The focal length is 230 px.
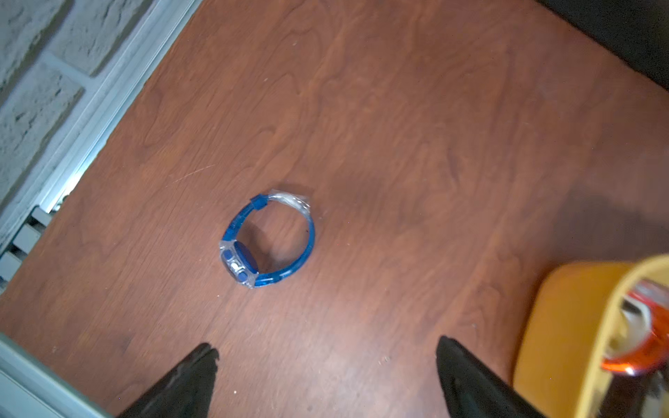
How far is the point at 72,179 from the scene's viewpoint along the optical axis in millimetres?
216

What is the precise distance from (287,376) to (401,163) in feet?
0.666

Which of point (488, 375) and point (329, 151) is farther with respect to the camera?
point (329, 151)

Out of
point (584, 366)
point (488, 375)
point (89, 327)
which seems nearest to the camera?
point (488, 375)

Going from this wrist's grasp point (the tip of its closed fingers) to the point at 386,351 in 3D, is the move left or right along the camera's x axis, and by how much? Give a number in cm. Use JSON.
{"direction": "right", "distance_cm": 4.9}

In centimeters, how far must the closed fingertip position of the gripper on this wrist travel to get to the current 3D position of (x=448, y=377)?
4.4

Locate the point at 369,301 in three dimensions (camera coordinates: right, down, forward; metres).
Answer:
(0.034, 0.074, 0.208)

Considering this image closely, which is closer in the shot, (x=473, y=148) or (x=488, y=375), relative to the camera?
(x=488, y=375)

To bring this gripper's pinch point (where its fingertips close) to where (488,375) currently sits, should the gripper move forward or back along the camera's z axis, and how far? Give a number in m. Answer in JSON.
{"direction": "back", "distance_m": 0.025}

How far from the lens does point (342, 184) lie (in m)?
0.212

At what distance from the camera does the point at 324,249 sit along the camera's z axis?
0.209 m

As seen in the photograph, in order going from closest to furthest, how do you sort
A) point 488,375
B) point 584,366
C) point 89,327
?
point 488,375, point 584,366, point 89,327

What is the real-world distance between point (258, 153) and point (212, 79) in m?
0.080

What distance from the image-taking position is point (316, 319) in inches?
8.12

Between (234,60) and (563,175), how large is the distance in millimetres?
323

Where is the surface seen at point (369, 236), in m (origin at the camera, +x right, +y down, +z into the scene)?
(0.035, 0.021, 0.210)

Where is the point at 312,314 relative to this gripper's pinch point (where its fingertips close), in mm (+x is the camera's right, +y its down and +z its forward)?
(-17, 34, 111)

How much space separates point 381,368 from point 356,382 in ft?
0.081

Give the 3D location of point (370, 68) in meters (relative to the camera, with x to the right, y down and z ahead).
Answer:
(0.037, -0.126, 0.219)

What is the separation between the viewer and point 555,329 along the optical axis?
0.564ft

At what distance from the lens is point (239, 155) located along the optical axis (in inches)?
8.39

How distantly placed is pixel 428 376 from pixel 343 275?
11.1 cm

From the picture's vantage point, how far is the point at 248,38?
0.221 meters

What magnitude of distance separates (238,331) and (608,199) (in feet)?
1.163

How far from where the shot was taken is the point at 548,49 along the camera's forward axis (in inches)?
8.76

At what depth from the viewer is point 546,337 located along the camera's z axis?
176 mm

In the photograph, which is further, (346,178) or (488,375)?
(346,178)
